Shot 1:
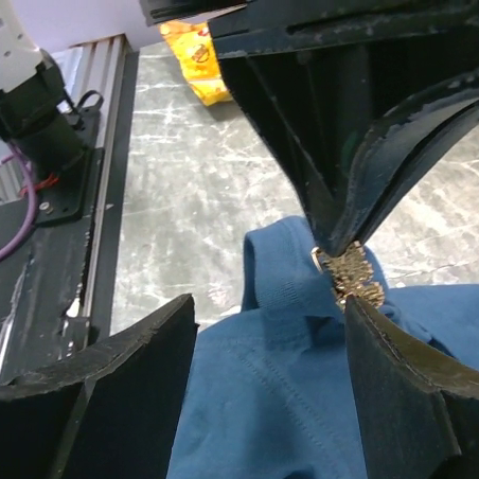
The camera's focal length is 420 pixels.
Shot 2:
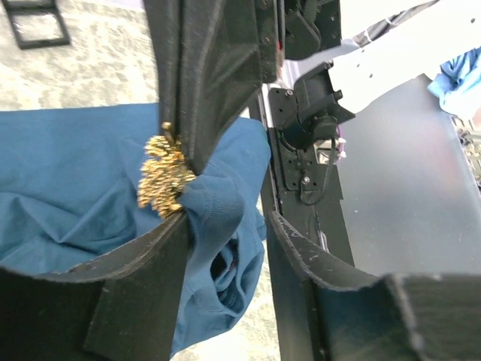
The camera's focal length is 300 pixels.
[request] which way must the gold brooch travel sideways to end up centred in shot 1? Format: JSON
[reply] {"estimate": "left"}
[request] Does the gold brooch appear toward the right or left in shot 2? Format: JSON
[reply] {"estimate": "left"}
